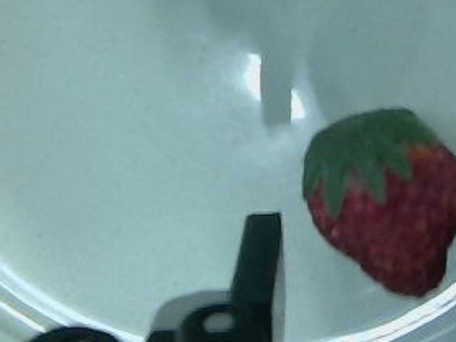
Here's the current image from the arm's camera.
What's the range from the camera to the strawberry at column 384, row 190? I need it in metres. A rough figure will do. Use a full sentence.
The z-distance from the camera to the strawberry at column 384, row 190 is 0.15 m.
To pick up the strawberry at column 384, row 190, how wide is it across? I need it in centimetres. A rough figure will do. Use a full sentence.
To grasp the strawberry at column 384, row 190, the gripper must open about 4 cm.
